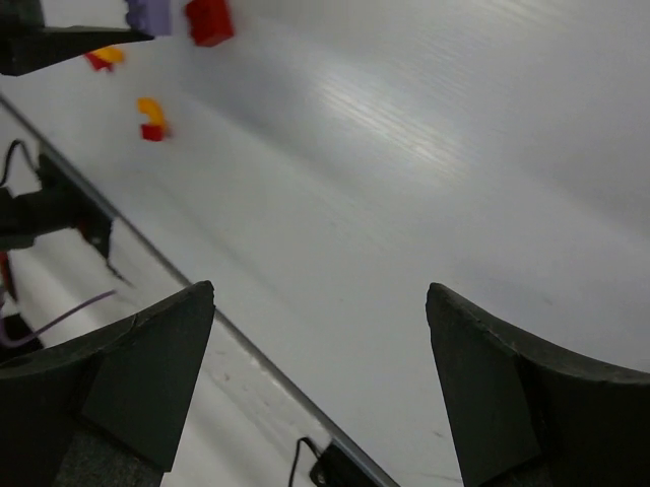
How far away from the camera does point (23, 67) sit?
0.245m

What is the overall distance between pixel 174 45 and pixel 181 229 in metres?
0.195

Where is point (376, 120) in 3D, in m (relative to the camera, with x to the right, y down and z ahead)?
(0.030, -0.083, 0.274)

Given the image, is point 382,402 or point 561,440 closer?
point 561,440

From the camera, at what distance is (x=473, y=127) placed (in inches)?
9.37

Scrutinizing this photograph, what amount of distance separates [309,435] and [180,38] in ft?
1.375

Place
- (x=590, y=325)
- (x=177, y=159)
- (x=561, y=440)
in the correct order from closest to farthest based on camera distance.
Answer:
(x=561, y=440), (x=590, y=325), (x=177, y=159)

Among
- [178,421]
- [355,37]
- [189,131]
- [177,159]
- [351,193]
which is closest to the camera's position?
[178,421]

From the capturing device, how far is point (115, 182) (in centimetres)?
51.9

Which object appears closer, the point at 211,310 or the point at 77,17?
the point at 211,310

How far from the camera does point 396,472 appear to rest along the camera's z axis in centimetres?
37.4

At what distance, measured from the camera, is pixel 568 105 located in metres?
0.207

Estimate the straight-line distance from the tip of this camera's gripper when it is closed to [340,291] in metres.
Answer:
0.196

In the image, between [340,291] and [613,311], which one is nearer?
[613,311]

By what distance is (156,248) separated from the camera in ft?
1.668

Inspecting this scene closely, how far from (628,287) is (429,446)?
0.692 feet

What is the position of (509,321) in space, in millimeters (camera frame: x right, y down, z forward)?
(116, 53, 263)

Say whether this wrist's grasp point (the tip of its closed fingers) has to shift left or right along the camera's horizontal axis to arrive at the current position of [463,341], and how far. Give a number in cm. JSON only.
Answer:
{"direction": "right", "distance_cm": 4.0}

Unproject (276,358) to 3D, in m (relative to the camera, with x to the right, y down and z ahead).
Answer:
(-0.061, 0.126, 0.430)

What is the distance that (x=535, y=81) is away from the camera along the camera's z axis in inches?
8.34

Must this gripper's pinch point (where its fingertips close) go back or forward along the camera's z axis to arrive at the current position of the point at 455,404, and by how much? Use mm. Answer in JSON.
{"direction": "back", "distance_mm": 35}

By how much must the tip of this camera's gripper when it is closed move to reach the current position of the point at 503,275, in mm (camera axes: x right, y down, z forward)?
(115, 3, 107)

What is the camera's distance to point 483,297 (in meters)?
0.268

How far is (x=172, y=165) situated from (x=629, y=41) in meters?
0.399

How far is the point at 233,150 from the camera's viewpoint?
1.205ft

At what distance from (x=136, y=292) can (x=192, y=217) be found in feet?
0.711

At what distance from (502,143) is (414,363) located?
0.182 meters
